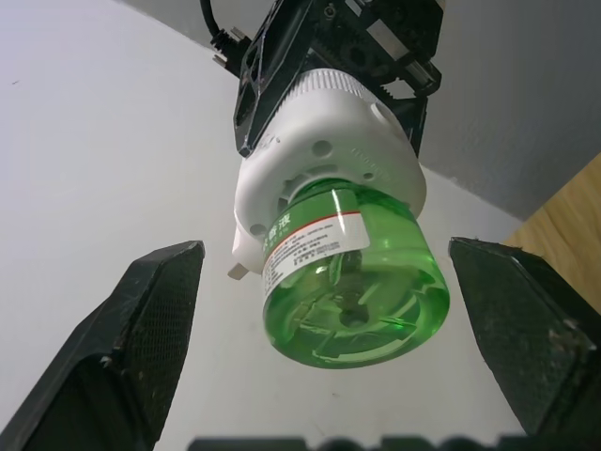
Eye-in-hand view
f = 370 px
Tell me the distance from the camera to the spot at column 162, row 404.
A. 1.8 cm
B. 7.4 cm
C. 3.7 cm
B.
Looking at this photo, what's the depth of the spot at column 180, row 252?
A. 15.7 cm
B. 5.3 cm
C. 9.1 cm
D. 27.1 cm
C.
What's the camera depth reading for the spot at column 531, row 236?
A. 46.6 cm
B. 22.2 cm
A.
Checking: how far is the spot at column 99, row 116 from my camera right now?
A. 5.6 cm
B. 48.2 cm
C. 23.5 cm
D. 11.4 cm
B.
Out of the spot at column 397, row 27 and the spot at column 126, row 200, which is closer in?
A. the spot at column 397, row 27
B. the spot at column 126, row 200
A.
